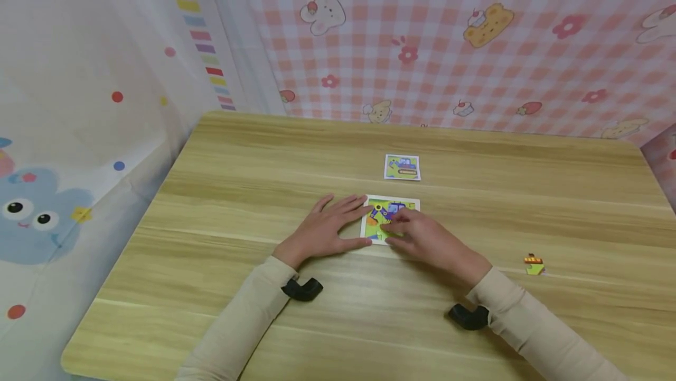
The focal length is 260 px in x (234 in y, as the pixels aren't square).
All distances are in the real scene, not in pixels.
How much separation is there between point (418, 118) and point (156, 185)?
0.608 m

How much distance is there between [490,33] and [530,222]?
36.7cm

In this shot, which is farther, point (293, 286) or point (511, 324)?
point (293, 286)

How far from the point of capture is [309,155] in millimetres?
593

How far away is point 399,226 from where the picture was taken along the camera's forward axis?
43.9 centimetres

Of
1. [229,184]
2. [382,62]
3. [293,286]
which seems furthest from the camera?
[229,184]

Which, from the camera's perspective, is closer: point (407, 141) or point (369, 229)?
point (369, 229)

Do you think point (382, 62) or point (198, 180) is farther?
point (198, 180)

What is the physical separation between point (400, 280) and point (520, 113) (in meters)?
0.457

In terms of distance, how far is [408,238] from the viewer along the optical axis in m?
0.435

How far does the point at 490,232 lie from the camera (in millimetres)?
487

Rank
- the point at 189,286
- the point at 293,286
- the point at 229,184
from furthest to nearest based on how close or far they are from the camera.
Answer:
the point at 229,184 → the point at 189,286 → the point at 293,286

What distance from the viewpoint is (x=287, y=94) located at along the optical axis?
1.927 feet

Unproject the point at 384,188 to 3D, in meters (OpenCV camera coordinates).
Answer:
(0.089, -0.005, 0.540)

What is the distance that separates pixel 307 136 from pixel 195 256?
0.362 meters

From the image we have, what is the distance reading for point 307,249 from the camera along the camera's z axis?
42.4cm

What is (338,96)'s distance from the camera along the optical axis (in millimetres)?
586

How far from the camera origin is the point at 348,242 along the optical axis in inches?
17.99

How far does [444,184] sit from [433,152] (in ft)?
0.295

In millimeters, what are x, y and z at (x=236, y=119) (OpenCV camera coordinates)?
(-258, -196, 656)

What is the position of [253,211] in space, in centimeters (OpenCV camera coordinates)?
(-17.2, 4.7, 51.8)

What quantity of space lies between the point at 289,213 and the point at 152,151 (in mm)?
325

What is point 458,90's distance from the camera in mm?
527
